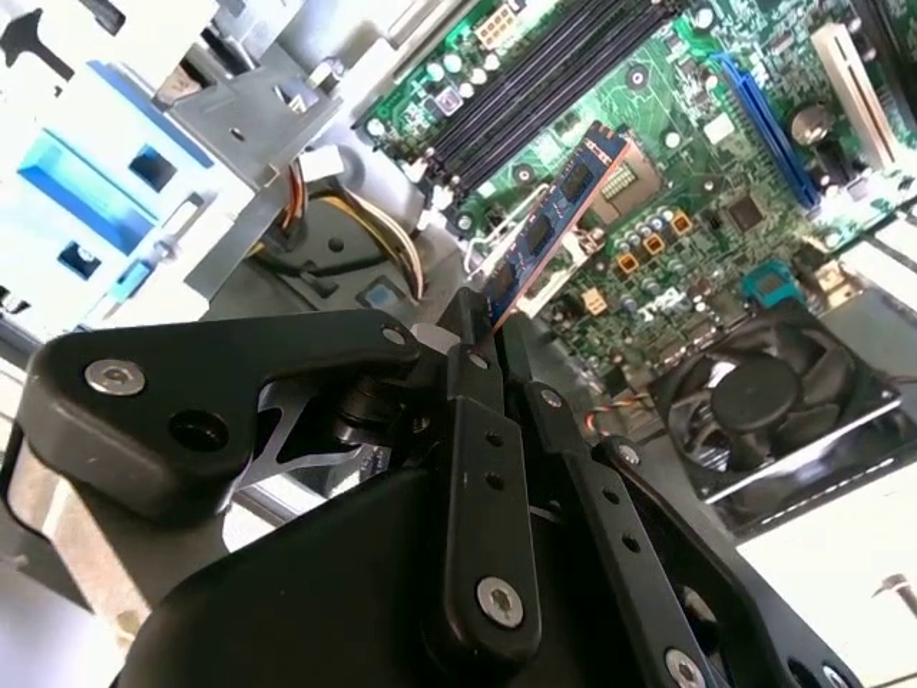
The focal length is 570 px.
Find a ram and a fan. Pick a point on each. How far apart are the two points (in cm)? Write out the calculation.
Ram: pixel (555, 228), depth ≈ 13.7 cm
Fan: pixel (760, 402), depth ≈ 27.6 cm
Offset in the image plane ≈ 13.7 cm
Depth offset = 27.6 - 13.7 = 13.9 cm
Straight-line distance = √(offset in the image plane² + depth offset²) = √(13.7² + 13.9²) = 19.5 cm
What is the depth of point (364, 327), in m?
0.107
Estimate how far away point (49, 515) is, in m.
0.069
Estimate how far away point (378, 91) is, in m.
0.303
